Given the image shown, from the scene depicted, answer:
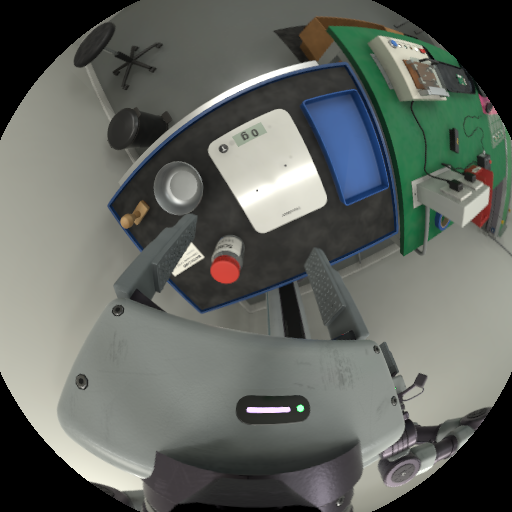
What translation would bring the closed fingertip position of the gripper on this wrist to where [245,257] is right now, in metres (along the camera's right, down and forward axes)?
(-0.025, 0.016, 0.276)

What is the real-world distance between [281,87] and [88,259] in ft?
2.77

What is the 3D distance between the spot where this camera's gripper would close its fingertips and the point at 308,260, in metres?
0.05

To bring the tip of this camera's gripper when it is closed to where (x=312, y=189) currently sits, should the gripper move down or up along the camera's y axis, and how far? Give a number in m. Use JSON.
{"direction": "up", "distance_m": 0.121}

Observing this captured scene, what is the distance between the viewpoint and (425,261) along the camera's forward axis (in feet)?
3.12

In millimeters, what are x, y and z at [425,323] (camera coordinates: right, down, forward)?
(1145, 456, 663)

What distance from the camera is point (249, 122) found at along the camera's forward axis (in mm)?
239

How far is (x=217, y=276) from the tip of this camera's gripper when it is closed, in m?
0.20

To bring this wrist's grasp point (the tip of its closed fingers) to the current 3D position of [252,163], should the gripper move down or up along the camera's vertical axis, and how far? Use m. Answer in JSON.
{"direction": "up", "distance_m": 0.161}

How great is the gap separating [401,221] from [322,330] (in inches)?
38.85

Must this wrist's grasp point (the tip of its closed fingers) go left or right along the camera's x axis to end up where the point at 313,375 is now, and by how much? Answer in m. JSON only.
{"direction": "right", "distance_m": 0.018}

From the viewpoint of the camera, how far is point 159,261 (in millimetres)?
77

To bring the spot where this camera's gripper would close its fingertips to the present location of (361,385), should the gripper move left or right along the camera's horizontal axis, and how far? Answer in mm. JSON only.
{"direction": "right", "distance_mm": 36}

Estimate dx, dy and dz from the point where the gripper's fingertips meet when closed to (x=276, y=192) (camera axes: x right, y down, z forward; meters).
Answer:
(0.041, -0.113, 0.169)

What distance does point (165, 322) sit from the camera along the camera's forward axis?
0.04 m

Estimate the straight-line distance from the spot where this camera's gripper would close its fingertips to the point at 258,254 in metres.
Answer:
0.27

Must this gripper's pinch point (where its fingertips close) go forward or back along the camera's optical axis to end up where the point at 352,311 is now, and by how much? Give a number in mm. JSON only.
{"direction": "back", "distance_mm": 60}

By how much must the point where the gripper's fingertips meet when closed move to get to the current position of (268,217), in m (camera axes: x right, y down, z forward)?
(0.027, -0.068, 0.199)

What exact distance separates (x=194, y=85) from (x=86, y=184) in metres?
0.90

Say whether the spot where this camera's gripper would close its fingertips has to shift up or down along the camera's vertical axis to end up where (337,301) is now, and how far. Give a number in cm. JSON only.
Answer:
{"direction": "down", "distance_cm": 4.1}
